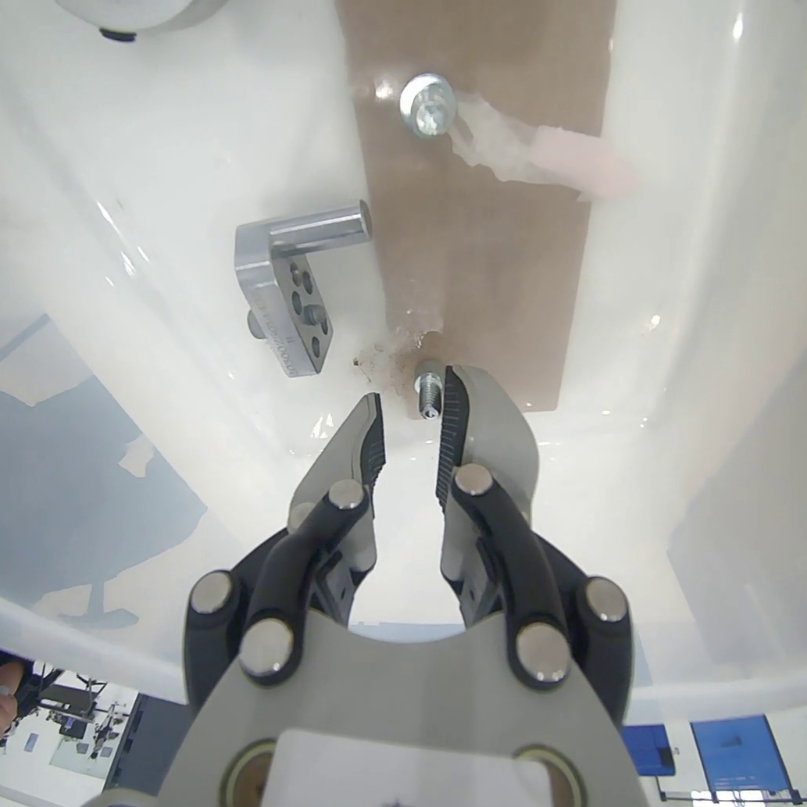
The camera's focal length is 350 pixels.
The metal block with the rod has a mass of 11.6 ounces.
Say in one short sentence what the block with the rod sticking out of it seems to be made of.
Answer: It seems to be made of metal.
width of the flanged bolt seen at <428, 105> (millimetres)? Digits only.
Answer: 14
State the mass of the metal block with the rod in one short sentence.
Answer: The metal block with the rod has a mass of 11.6 ounces.
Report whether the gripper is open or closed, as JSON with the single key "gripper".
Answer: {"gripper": "open"}
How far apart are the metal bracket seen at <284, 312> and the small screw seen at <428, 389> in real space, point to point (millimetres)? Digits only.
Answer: 57
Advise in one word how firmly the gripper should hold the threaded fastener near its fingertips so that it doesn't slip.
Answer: Firmly
